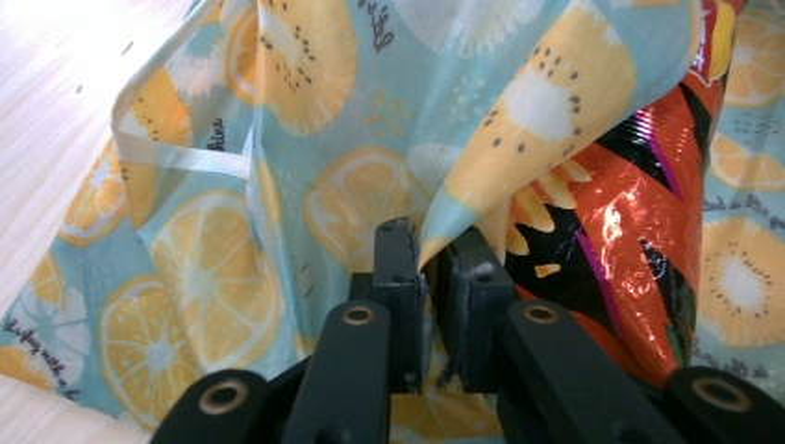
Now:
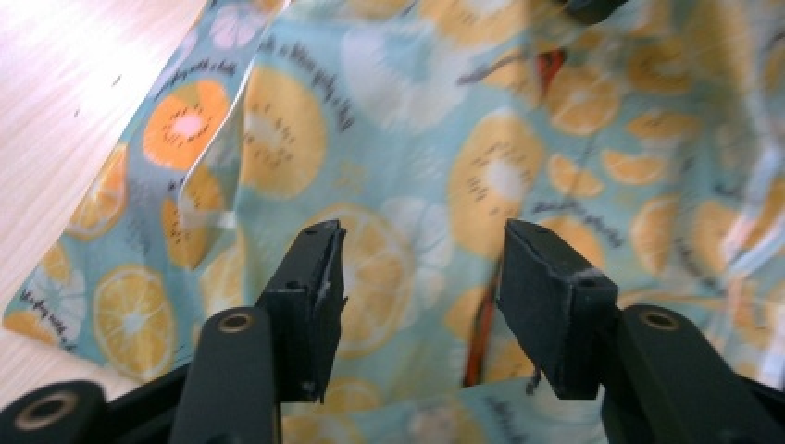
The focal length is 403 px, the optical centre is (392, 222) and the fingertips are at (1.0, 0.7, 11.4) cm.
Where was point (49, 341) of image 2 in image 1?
[43, 385]
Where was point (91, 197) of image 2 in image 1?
[95, 186]
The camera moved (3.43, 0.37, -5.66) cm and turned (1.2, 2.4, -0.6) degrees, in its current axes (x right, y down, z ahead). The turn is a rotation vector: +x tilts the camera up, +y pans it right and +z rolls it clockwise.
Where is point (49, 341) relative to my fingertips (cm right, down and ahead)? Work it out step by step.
In image 1: (43, 385)
Lens distortion: small
With the camera's turn undone = (43, 385) rotated by (-1.2, -2.4, 0.6) degrees = (7, 398)
Parallax in y = 398 − 341 = 57 px
Pixels from centre = 398 − 222 = 176 px
Depth = (focal length × move down − pixels from centre × move ahead) / parallax = (403 × 0.37 − 176 × (-5.66)) / 57 = (149.11 − (-996.16)) / 57 = 1145.27 / 57 = 20.1 cm
Right of the camera ≈ -17.3 cm
Down from the camera ≈ 6.0 cm
From the fingertips = (right, down, depth) − fingertips = (-17.3, 6.0, 20.1) − (1.0, 0.7, 11.4) = (-18.3, 5.3, 8.7) cm
Between the fingers? no
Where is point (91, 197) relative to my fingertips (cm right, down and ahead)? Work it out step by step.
In image 1: (95, 186)
Lens distortion: small
With the camera's turn undone = (95, 186) rotated by (-1.2, -2.4, 0.6) degrees = (69, 190)
Parallax in x = 69 − 91 = -22 px
Pixels from centre = 69 − 392 = -323 px
Depth = (focal length × move right − pixels from centre × move ahead) / parallax = (403 × 3.43 − (-323) × (-5.66)) / (-22) = (1382.29 − 1828.18) / (-22) = -445.89 / (-22) = 20.3 cm
Right of the camera ≈ -15.3 cm
Down from the camera ≈ -1.3 cm
From the fingertips = (right, down, depth) − fingertips = (-15.3, -1.3, 20.3) − (1.0, 0.7, 11.4) = (-16.3, -2.0, 8.9) cm
Between the fingers? no
